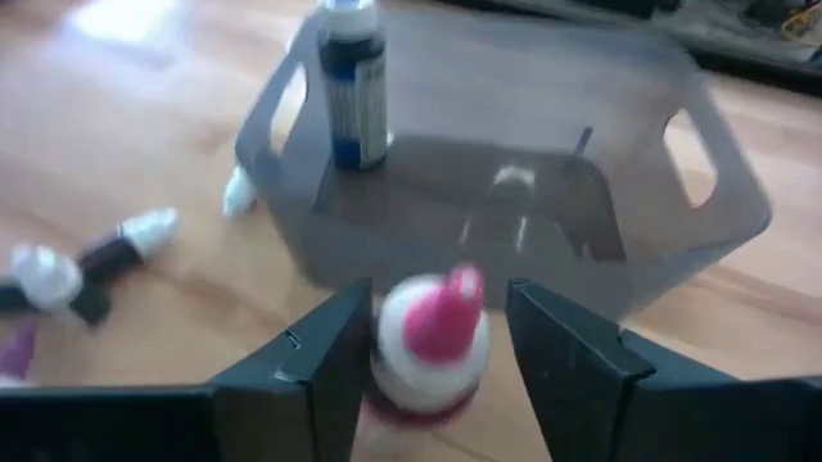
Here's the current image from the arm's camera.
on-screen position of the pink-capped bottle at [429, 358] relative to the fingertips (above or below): below
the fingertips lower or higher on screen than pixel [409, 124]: lower
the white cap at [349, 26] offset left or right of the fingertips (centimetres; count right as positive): -4.0
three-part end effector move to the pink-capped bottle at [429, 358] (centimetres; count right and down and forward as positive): (-0.6, 0.1, -2.2)
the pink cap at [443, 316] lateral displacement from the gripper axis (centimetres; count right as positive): -0.4
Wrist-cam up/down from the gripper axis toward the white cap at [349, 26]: up
